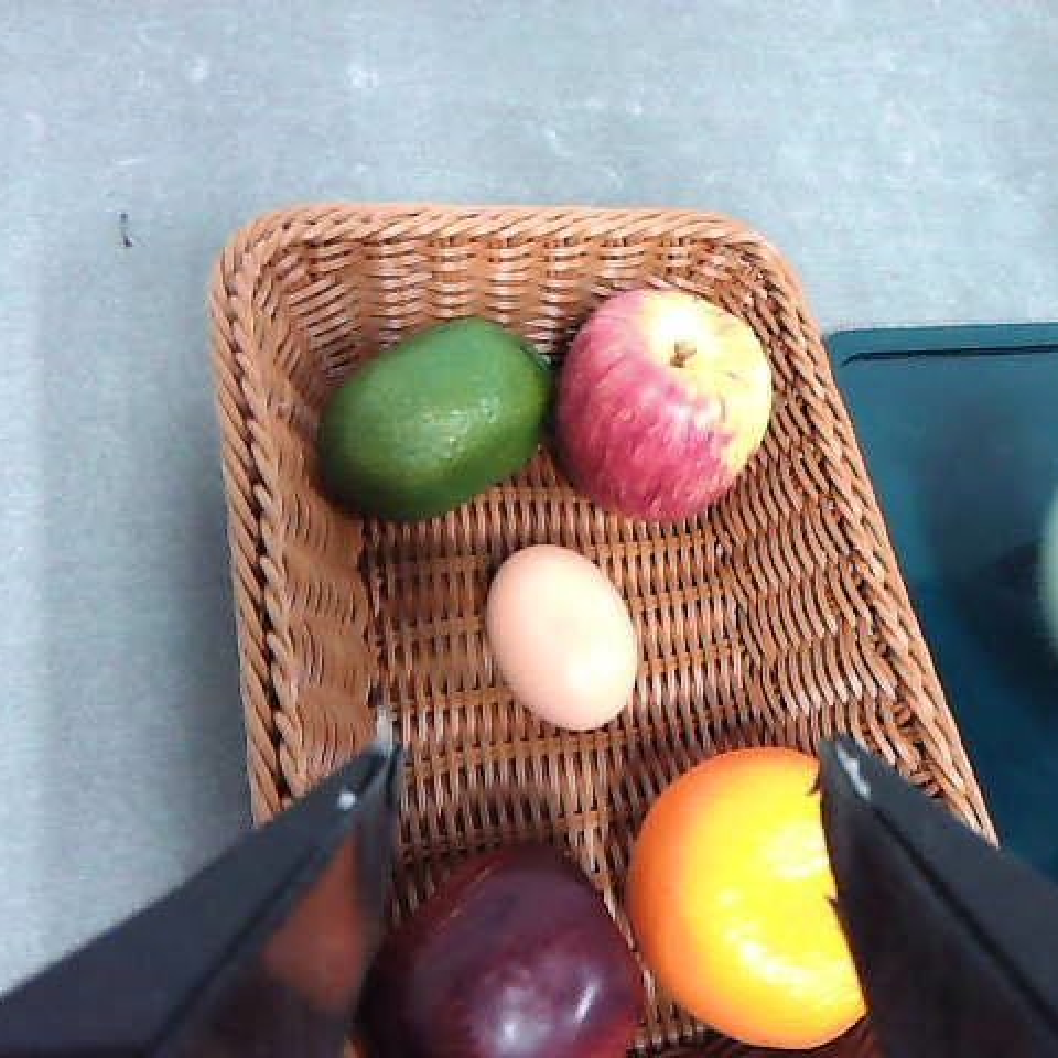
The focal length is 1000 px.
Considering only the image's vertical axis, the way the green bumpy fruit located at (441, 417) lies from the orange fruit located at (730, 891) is up.
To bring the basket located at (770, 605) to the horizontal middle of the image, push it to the left.
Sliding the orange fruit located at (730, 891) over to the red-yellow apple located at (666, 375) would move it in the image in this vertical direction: up.
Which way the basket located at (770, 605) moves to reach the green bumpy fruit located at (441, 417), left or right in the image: left.
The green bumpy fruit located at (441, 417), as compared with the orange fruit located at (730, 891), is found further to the left in the image.
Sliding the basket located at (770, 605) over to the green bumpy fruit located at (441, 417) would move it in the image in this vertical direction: up.
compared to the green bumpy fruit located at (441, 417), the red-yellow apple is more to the right in this shot.
